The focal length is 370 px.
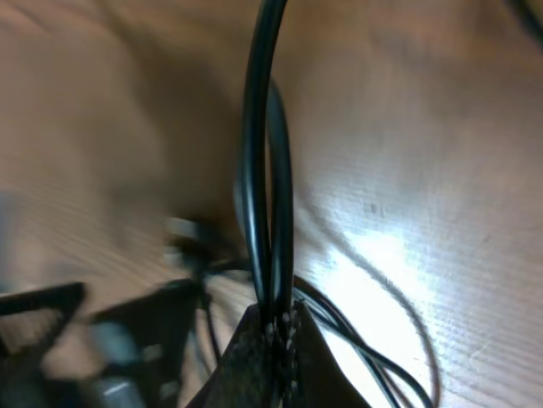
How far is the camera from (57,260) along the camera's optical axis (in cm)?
33.1

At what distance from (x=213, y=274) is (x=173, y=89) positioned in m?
0.125

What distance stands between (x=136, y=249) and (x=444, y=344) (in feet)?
0.715

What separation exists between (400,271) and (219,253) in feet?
0.379

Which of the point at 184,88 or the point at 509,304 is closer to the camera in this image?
the point at 509,304

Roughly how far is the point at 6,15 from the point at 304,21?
250 millimetres

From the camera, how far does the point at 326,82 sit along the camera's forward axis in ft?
0.628

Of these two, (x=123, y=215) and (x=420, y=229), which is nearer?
(x=420, y=229)

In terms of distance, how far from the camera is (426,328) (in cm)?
20.0

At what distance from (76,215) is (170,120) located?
132mm

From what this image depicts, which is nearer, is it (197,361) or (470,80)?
(470,80)

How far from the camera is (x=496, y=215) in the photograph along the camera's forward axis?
0.566ft

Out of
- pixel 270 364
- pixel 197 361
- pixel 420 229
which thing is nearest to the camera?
pixel 270 364

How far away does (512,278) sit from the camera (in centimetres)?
17.6

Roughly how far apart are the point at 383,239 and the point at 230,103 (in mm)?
117

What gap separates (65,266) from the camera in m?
0.327

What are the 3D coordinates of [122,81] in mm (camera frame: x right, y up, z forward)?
(-102, 83, 250)

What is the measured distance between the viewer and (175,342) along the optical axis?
18.3 centimetres

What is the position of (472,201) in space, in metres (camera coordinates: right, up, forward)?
(0.096, 0.001, 0.175)

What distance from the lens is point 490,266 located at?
0.587ft

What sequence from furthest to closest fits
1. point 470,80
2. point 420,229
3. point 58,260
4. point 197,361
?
point 58,260 > point 197,361 > point 420,229 > point 470,80

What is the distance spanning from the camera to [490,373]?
7.51 inches

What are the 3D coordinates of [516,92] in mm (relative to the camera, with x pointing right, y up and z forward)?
(105, 48, 158)
